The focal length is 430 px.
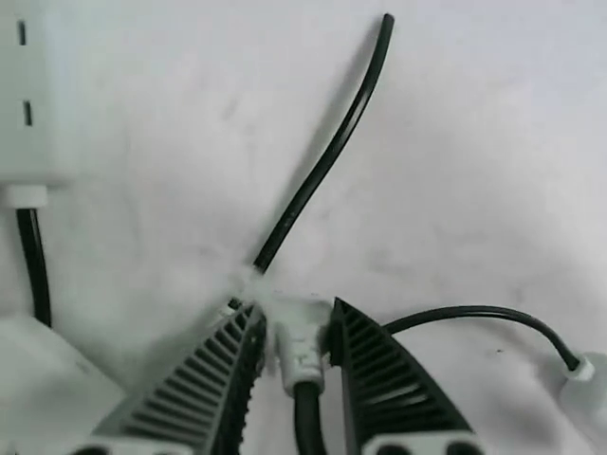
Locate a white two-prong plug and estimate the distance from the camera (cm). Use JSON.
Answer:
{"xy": [299, 345], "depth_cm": 11.1}

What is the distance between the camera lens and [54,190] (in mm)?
136

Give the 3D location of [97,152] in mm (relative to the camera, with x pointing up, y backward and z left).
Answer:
(22, -138, 63)

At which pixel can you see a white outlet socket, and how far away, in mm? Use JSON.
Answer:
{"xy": [33, 96], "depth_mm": 131}

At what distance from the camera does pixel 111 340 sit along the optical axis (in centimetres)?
14.2

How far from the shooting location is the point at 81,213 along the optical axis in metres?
0.138

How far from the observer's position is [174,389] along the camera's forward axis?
90mm

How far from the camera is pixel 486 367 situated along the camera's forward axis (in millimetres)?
175

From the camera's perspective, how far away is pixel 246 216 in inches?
5.91

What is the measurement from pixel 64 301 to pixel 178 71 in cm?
8.3

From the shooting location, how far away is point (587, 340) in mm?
186

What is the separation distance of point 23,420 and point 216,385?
0.074m

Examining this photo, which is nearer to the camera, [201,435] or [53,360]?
[201,435]

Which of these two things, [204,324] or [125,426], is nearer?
[125,426]

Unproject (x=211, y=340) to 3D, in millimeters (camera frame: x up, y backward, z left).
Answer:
(-28, -104, 20)

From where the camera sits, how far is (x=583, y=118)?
18.3 cm

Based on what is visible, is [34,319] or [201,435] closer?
[201,435]

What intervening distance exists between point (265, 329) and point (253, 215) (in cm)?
4.6

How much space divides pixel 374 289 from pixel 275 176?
5.7 cm
